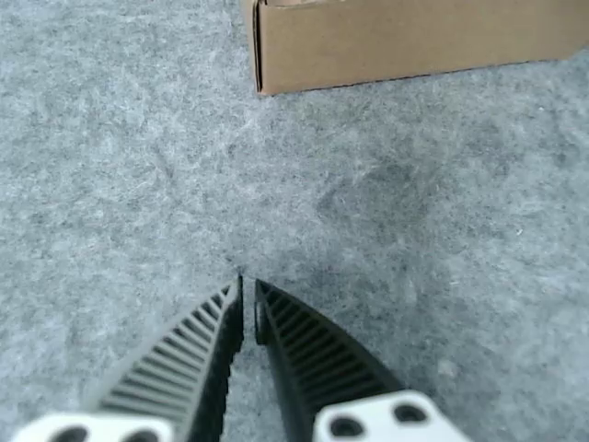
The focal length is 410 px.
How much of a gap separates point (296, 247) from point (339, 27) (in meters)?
0.07

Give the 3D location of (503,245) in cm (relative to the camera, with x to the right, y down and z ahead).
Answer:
(7.5, 0.8, 14.9)

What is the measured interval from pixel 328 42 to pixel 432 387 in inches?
4.76

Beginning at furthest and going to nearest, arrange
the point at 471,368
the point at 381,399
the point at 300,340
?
1. the point at 471,368
2. the point at 300,340
3. the point at 381,399

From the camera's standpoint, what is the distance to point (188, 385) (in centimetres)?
8.5

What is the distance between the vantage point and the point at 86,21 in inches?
6.90

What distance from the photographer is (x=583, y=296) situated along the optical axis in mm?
145

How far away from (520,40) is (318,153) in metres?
0.09

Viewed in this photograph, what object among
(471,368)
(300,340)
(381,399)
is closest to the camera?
(381,399)

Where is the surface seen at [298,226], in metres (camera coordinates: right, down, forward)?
(0.002, 0.001, 0.152)

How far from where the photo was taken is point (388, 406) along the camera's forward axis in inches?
2.93

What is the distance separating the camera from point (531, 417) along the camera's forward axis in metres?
0.14

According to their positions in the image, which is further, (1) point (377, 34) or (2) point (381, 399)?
(1) point (377, 34)

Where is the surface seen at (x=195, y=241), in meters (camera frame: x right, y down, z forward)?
(-0.036, 0.006, 0.152)

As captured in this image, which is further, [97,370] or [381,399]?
[97,370]

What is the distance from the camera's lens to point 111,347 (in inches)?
5.66

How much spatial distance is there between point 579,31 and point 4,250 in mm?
229

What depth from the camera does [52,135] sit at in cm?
16.3

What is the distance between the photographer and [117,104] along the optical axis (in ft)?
0.54

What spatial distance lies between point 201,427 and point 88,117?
134mm

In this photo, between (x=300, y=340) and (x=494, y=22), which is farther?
(x=494, y=22)

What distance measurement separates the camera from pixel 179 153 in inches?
6.30

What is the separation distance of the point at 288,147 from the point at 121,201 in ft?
0.22
